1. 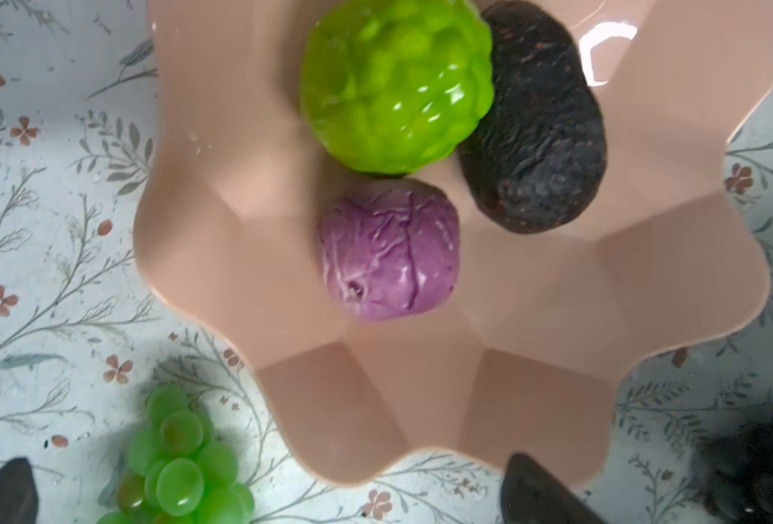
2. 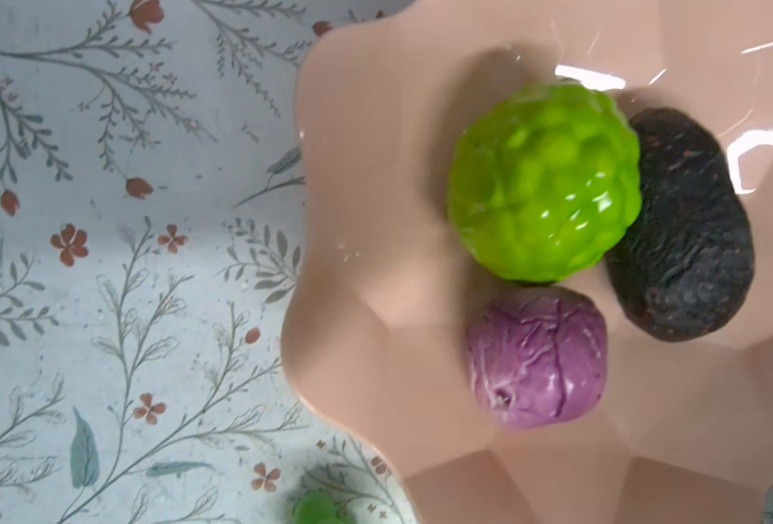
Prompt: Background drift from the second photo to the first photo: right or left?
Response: left

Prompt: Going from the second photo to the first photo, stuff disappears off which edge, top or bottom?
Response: top

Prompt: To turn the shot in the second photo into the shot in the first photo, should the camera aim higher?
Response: no

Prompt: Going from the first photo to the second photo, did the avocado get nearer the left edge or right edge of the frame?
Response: right edge

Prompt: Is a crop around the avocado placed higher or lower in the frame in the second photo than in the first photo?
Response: lower

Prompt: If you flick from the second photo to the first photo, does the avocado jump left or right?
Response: left

